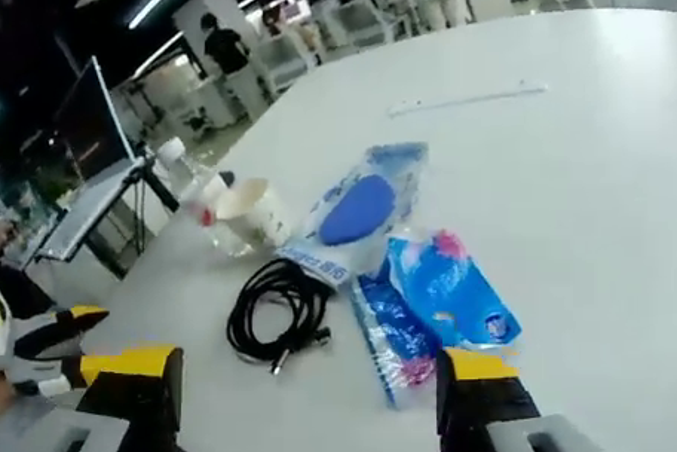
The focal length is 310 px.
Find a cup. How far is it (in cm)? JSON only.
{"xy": [263, 226], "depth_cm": 35.3}
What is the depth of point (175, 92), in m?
4.415
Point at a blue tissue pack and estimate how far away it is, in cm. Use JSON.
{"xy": [434, 274], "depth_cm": 24.4}
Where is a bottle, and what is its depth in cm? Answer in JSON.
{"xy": [196, 185], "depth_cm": 35.6}
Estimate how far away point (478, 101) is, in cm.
43.7
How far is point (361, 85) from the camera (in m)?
0.745
